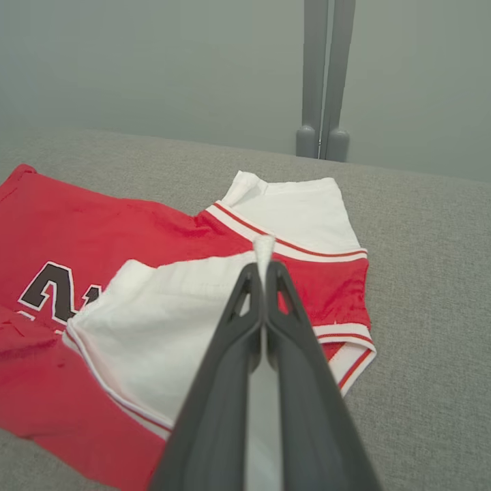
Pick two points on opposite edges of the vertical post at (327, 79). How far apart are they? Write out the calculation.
Real size ≈ 7.7 cm
Edge pixels: (303, 79), (346, 80)
Apparent size = √((346 − 303)² + (80 − 79)²) = 43 px
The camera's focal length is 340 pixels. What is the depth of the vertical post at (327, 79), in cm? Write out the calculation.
Distance = focal length × real size / apparent size = 340 × 7.7 / 43 = 60.9 cm
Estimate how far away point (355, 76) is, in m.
0.584
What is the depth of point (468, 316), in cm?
26.5
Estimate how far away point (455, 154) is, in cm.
62.9
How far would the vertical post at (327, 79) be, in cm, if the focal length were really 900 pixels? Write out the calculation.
Distance = focal length × real size / apparent size = 900 × 7.7 / 43 = 161.2 cm
